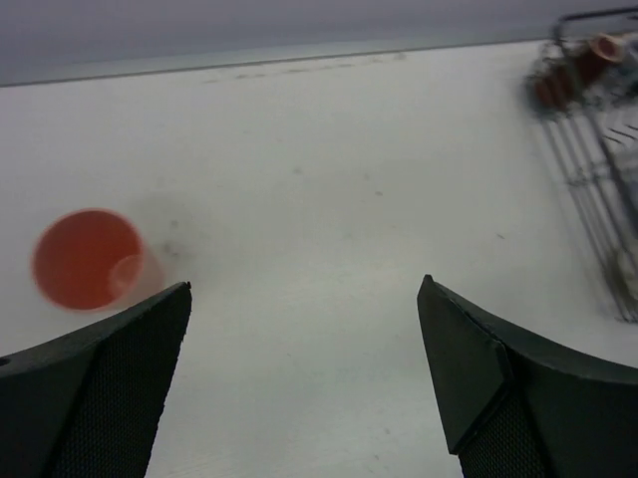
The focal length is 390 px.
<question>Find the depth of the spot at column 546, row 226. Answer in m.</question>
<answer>The camera is 0.525 m from the spot at column 546, row 226.</answer>
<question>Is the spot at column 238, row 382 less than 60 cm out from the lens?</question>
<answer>Yes.</answer>
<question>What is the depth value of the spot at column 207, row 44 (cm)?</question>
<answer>Around 50.9 cm.</answer>
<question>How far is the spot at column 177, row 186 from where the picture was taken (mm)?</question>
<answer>Roughly 463 mm from the viewpoint.</answer>
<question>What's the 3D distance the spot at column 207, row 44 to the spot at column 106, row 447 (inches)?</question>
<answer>Just about 20.8 in.</answer>
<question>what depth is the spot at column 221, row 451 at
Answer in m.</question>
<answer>The depth is 0.411 m.</answer>
